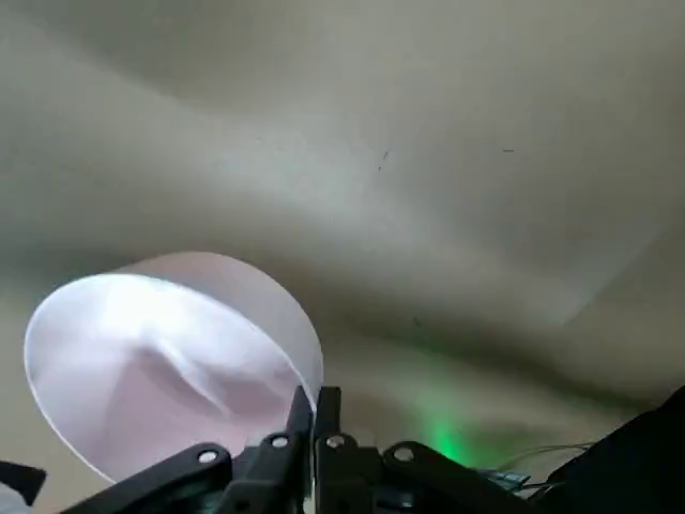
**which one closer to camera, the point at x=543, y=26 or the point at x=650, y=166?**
The point at x=543, y=26.

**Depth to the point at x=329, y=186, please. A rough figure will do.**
About 13 inches.

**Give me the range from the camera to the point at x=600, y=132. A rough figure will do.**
About 13 inches.

